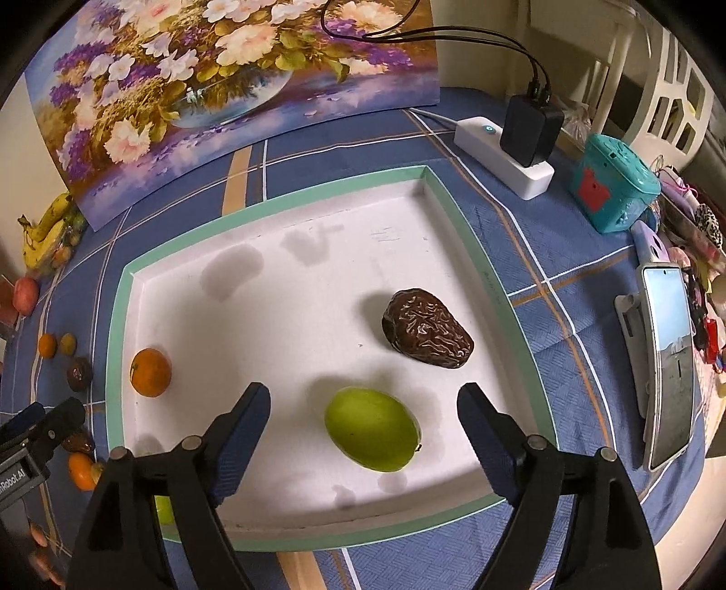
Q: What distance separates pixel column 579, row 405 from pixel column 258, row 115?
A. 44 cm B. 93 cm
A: A
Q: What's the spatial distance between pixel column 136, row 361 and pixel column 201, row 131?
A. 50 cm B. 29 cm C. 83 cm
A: B
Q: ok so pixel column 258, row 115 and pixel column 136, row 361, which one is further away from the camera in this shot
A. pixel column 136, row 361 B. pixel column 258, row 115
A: B
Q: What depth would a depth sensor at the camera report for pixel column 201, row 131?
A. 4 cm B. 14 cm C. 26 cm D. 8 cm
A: C
